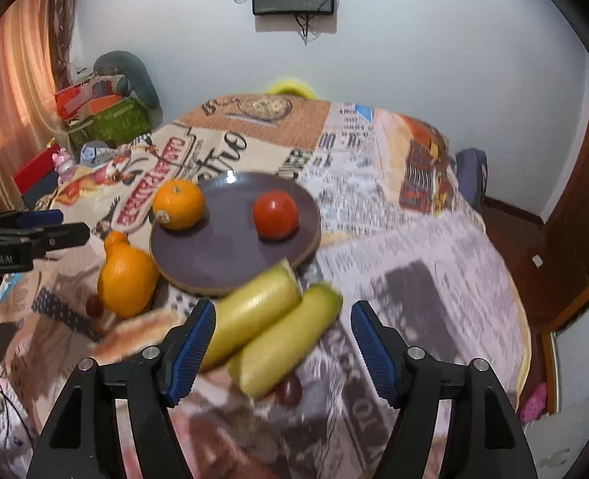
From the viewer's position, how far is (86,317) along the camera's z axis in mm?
173

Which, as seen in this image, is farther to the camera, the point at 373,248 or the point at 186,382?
the point at 373,248

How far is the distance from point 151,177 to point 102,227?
0.416 feet

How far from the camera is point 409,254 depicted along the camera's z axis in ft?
0.81

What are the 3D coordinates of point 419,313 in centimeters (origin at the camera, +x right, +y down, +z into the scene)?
(12.1, 7.0, 20.3)

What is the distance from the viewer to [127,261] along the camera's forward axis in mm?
168

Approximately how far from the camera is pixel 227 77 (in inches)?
43.88

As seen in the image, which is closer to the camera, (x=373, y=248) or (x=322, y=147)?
(x=373, y=248)

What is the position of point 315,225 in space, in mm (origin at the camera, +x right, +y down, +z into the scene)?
(22, -15, 252)

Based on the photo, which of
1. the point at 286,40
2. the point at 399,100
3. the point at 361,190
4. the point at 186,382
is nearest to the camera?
the point at 186,382

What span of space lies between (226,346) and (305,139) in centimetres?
42.8

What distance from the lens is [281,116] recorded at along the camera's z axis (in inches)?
19.98

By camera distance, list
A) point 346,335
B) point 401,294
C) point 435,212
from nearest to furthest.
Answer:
point 346,335
point 401,294
point 435,212

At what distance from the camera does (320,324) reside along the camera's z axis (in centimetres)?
17.9

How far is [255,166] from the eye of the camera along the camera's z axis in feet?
1.33

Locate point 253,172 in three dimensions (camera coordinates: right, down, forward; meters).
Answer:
(-0.057, -0.094, 0.327)

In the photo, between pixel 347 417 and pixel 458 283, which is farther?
pixel 458 283

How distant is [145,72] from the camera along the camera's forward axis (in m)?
1.02

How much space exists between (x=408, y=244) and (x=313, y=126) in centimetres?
35.6

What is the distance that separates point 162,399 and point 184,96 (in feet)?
5.36

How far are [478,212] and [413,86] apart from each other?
30.29 inches

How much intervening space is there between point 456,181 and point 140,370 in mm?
596

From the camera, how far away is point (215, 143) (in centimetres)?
43.8
